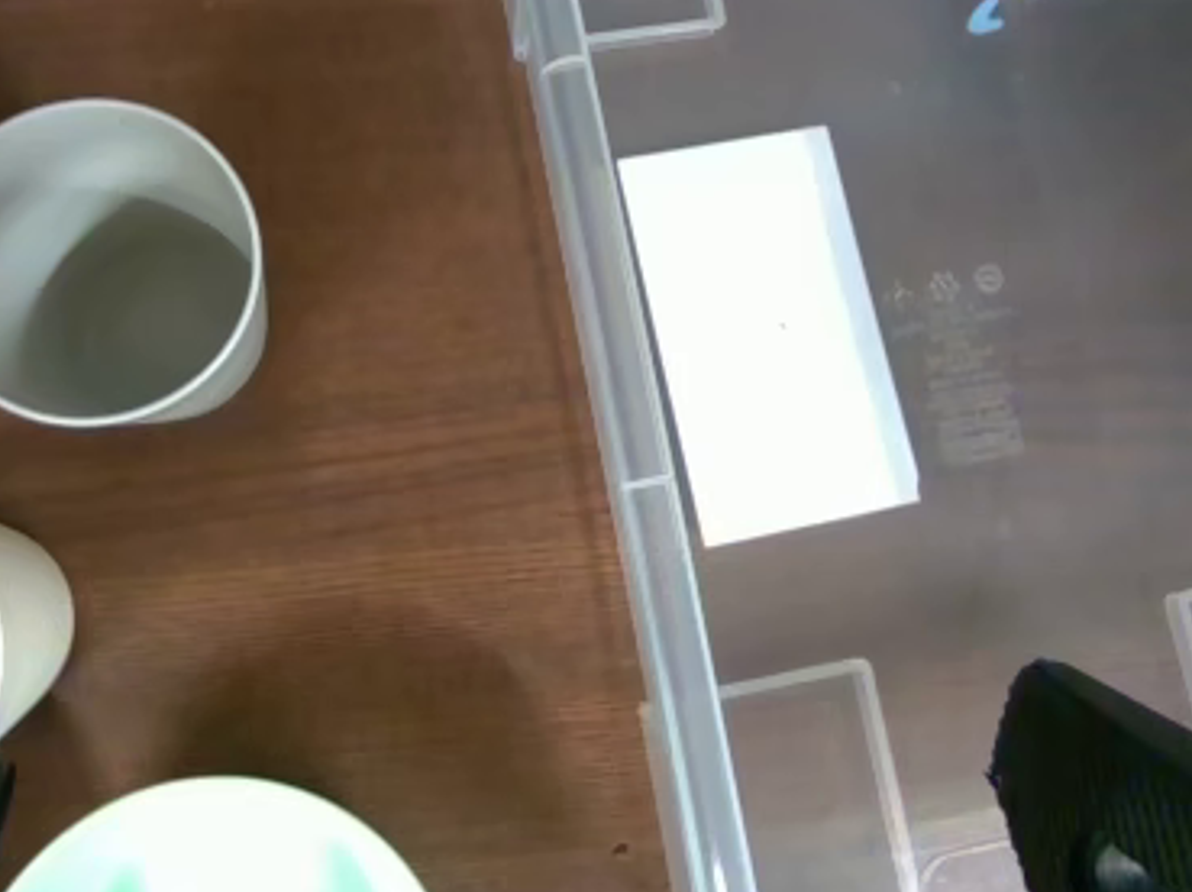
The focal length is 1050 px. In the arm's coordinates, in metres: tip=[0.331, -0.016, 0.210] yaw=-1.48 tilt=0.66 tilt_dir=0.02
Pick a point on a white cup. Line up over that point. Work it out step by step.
White cup: at (88, 227)
Spot straight below the gripper: (459, 613)
Offset right in the image: about -0.108 m
Offset up in the image: about 0.107 m
Image right, in the arm's axes = (cos(yaw), sin(yaw)) = (cos(-1.48), sin(-1.48)) = (0.091, -0.996)
Image up, in the arm's axes = (-sin(yaw), cos(yaw)) = (0.996, 0.091)
Move = offset right * image right + offset up * image up = -0.108 * (0.091, -0.996) + 0.107 * (0.996, 0.091) = (0.097, 0.117) m
Goal = tip + move = (0.331, -0.016) + (0.097, 0.117) = (0.428, 0.101) m
Length of the move = sqrt(0.097^2 + 0.117^2) = 0.152 m
Lined up already (within 0.02 m)? 0.152 >= 0.02, so no
